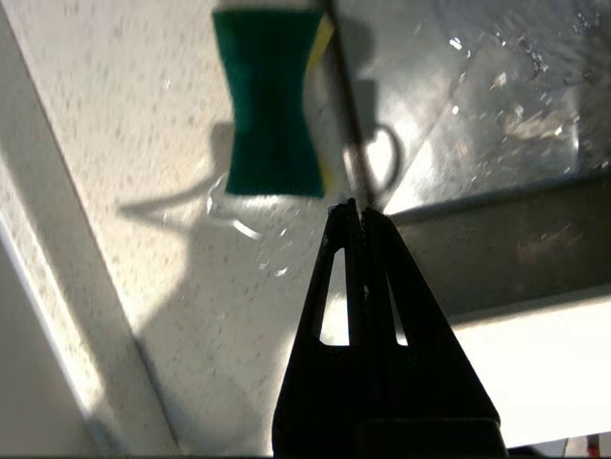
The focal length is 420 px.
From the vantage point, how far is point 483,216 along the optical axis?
0.428 meters

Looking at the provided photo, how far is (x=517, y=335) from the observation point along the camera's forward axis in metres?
0.250

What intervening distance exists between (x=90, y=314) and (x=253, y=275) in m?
0.092

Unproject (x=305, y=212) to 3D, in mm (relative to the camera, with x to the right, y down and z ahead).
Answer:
(0, -10, 244)

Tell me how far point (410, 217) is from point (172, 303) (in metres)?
0.266

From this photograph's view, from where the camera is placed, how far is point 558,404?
0.260 metres

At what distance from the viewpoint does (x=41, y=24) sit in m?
0.231

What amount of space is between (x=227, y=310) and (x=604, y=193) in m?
0.394

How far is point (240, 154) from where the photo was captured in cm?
22.2

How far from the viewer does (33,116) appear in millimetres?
235

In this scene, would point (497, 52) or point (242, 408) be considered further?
point (497, 52)

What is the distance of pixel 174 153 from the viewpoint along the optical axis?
24.4 cm

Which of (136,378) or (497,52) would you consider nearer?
(136,378)

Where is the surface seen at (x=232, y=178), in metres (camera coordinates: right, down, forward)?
(-0.039, -0.027, 0.226)

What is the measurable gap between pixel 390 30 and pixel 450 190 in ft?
0.547

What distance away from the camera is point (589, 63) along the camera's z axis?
38.9cm

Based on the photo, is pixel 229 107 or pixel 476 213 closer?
pixel 229 107
